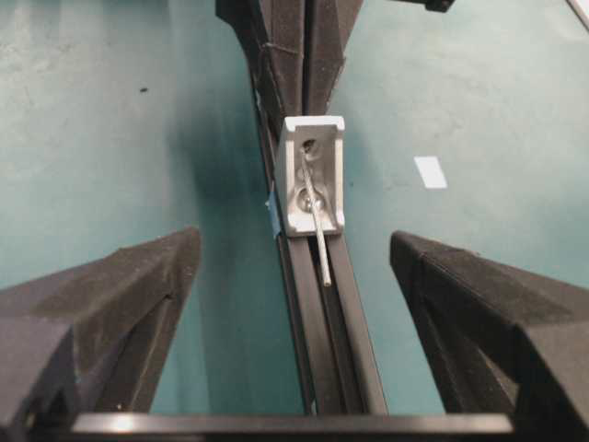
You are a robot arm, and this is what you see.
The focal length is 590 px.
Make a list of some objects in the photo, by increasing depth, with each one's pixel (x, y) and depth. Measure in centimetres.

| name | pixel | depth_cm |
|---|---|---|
| thin metal rod | [322, 247] | 17.7 |
| silver metal corner bracket | [315, 144] | 18.9 |
| white paper square | [430, 168] | 26.2 |

